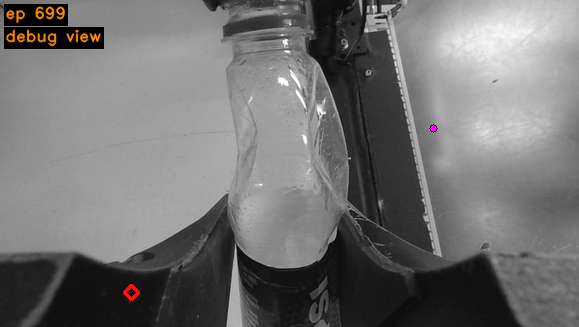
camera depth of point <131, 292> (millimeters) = 48
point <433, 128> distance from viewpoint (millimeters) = 402
